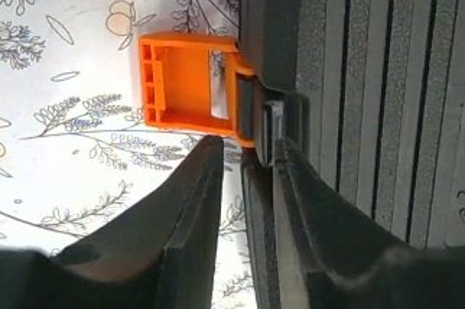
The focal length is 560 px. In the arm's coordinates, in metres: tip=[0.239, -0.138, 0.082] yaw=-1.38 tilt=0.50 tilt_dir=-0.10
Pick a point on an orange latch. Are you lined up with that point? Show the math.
Orange latch: pixel (174, 57)
Where the gripper would land: (229, 88)
Error right in the image ≈ -0.017 m
Error up in the image ≈ 0.001 m
Image right, in the arm's axes = (cos(yaw), sin(yaw)) = (cos(-1.38), sin(-1.38)) = (0.190, -0.982)
Image up, in the arm's axes = (-sin(yaw), cos(yaw)) = (0.982, 0.190)
Move = error right × image right + error up × image up = -0.017 × (0.190, -0.982) + 0.001 × (0.982, 0.190) = (-0.002, 0.017) m
Goal = tip + move = (0.239, -0.138) + (-0.002, 0.017) = (0.237, -0.121) m
Distance to move = √((-0.002)² + 0.017²) = 0.017 m
Lined up (within 0.02 m)? 0.017 < 0.02, so yes
